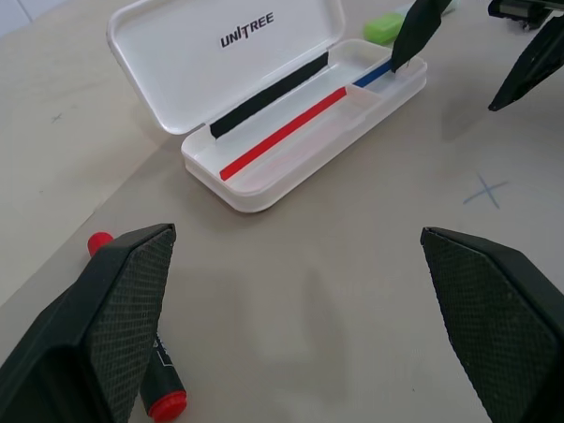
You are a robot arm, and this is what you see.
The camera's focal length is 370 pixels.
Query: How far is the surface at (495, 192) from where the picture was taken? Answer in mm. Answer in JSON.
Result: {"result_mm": 232}
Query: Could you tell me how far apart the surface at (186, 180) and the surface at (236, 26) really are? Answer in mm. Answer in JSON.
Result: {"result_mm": 119}
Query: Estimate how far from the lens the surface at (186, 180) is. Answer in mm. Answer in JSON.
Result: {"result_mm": 284}
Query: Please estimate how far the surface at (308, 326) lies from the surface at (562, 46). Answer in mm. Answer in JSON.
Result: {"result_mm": 212}
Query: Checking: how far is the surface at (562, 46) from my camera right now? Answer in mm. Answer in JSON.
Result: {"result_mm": 209}
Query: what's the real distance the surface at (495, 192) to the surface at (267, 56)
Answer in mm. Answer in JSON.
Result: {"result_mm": 193}
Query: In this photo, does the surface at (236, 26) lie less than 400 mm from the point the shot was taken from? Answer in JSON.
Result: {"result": true}
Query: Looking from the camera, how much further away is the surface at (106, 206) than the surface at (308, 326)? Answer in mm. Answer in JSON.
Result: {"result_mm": 90}
